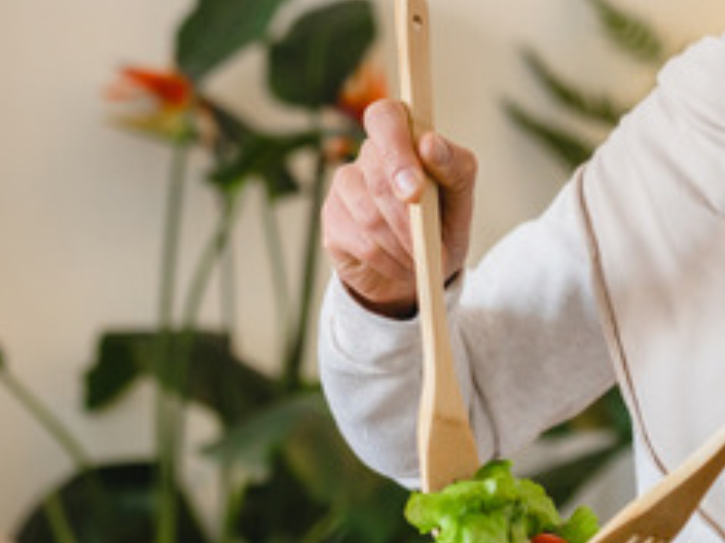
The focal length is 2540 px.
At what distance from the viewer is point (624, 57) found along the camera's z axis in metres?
3.81

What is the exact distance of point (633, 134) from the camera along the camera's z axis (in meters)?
1.54

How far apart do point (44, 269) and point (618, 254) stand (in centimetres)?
214

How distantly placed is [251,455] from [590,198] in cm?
163

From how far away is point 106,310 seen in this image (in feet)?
11.7

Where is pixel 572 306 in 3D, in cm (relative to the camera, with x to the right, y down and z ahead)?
(12, 2, 151)

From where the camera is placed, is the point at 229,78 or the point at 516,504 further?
the point at 229,78

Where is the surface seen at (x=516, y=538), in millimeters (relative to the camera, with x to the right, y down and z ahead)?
(66, 115, 1096)

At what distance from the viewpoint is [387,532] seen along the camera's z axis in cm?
330

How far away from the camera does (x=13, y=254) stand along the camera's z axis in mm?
3515

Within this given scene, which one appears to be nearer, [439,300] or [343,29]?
[439,300]

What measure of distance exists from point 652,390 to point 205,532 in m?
2.15

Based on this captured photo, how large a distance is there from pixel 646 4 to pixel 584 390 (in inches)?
93.8

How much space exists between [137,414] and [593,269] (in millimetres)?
2188

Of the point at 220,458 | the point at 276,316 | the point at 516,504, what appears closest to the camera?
the point at 516,504

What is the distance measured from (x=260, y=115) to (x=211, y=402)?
0.43 m

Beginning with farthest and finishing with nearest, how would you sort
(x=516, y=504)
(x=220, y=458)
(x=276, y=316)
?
(x=276, y=316), (x=220, y=458), (x=516, y=504)

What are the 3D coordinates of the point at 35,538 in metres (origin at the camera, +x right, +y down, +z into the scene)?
(-0.44, 0.36, 3.47)

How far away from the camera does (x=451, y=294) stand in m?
1.46

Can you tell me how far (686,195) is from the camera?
1.47 meters

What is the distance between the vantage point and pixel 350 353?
1442mm

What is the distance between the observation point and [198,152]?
141 inches

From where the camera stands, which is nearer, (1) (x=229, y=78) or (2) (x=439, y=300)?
(2) (x=439, y=300)
